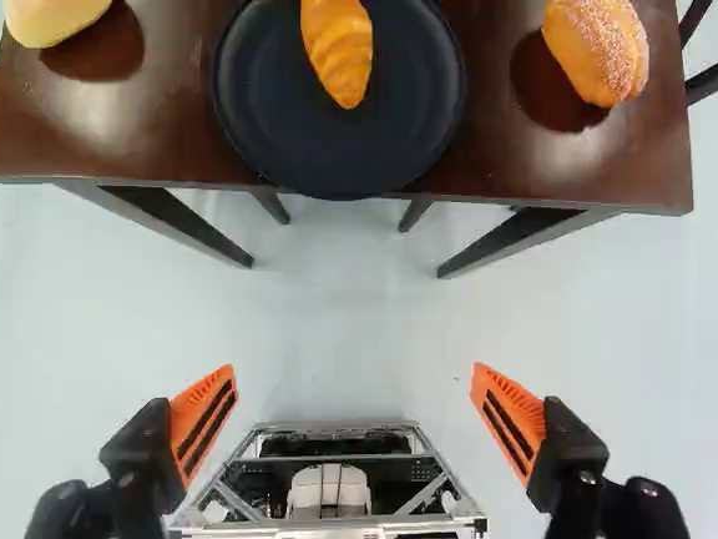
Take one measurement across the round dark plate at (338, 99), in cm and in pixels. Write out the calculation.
Actual size ~ 24.6 cm
Opposite edges: (217, 99), (459, 99)
Size in pixels = 459 - 217 = 242 px
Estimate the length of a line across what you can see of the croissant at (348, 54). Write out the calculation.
Actual size ~ 6.2 cm
Opposite edges: (307, 54), (372, 54)
Size in pixels = 372 - 307 = 65 px
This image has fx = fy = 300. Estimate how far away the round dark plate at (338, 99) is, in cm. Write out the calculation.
Distance from the camera = focal length * actual size / size in pixels = 300 * 24.6 / 242 = 30.5 cm
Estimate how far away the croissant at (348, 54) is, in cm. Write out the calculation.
Distance from the camera = focal length * actual size / size in pixels = 300 * 6.2 / 65 = 28.6 cm
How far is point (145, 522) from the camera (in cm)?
9.2
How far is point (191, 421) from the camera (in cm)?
13.2
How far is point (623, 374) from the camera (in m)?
1.055
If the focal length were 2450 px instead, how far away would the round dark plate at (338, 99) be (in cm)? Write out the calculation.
Distance from the camera = focal length * actual size / size in pixels = 2450 * 24.6 / 242 = 249.0 cm
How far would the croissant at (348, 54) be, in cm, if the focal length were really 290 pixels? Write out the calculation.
Distance from the camera = focal length * actual size / size in pixels = 290 * 6.2 / 65 = 27.7 cm
